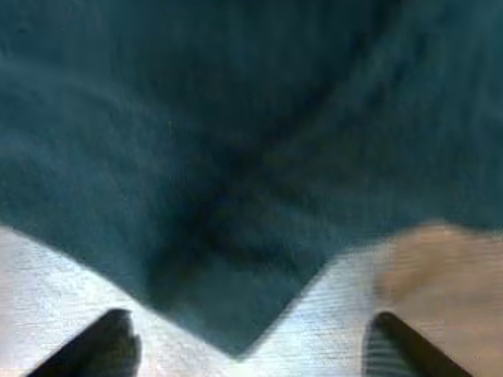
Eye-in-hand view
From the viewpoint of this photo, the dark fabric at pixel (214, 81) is 72 mm away.
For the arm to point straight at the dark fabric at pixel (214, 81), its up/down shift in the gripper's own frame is 51 mm up.
